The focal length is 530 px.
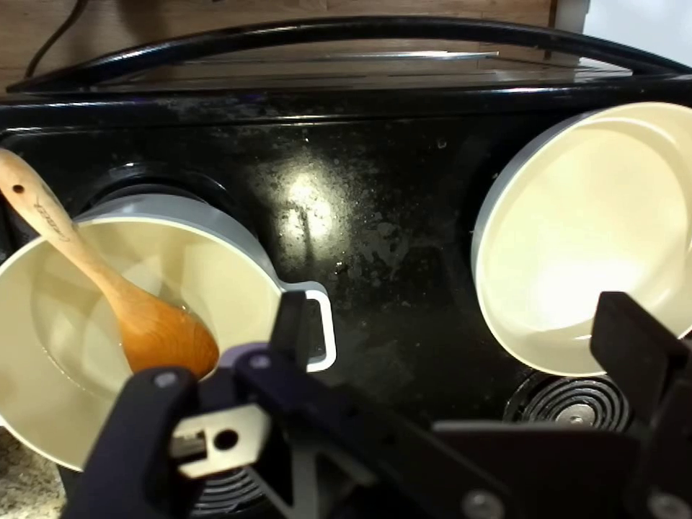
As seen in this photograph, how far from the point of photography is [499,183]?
49.3 centimetres

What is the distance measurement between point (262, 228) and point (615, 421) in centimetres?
53.1

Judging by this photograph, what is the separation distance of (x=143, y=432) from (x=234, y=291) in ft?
1.405

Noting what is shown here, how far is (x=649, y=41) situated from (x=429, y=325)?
1.014 m

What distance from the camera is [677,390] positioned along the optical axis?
9.6 centimetres

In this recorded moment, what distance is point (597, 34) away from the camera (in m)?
1.243

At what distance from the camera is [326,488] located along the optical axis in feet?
0.334

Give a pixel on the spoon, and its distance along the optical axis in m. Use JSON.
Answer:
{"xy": [122, 291], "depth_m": 0.427}

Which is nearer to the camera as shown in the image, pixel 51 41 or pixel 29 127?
pixel 29 127

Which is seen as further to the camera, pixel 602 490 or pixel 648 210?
pixel 648 210

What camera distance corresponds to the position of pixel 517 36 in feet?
1.799

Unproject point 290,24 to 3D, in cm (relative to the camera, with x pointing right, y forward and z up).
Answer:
(-5.4, 51.8, 23.0)

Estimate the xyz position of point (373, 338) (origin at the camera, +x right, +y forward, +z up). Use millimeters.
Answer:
(31, 589, -88)

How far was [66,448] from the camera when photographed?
0.454 meters

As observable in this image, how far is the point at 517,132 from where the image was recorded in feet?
1.700

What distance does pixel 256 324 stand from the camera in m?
0.529

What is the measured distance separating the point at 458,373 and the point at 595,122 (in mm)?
311

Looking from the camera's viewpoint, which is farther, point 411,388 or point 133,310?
point 411,388
